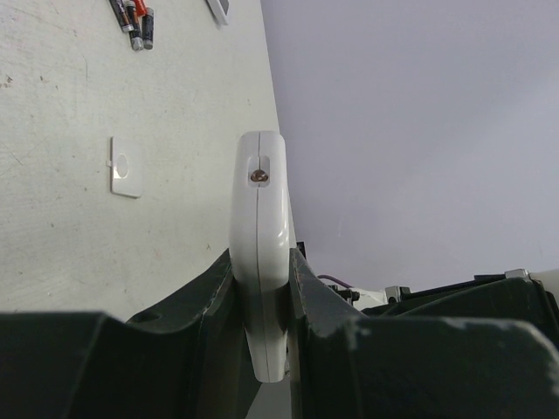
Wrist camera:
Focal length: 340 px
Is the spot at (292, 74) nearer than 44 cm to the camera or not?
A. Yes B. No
B

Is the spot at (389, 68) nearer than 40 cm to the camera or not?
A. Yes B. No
B

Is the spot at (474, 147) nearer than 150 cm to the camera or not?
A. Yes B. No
A

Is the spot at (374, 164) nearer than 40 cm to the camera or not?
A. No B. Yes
A

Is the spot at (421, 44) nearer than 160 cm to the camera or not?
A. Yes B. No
A

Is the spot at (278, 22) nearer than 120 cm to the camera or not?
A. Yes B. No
A

